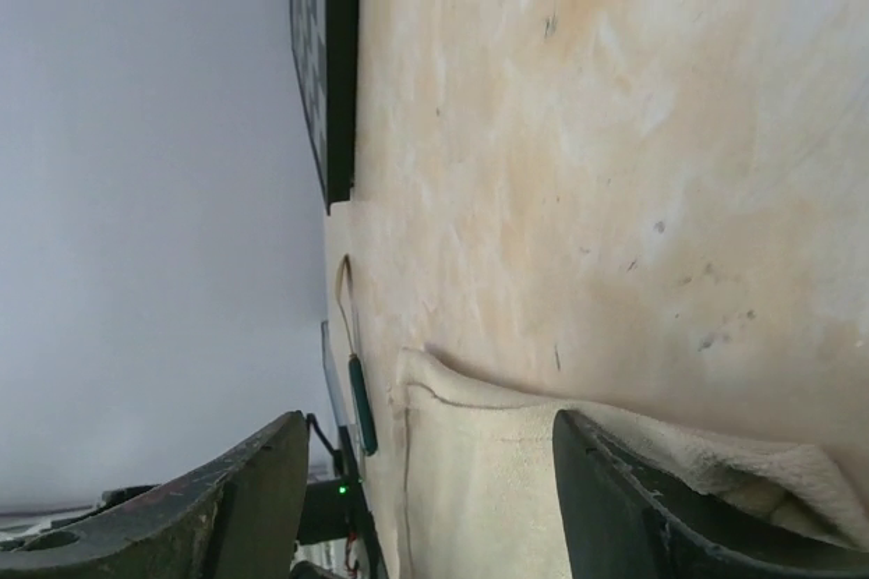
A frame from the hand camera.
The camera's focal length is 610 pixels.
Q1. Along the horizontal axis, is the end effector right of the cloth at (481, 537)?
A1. No

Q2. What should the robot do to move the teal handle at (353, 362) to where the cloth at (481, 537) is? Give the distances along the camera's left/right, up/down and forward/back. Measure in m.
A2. Right by 0.094 m / down by 0.053 m / back by 0.303 m

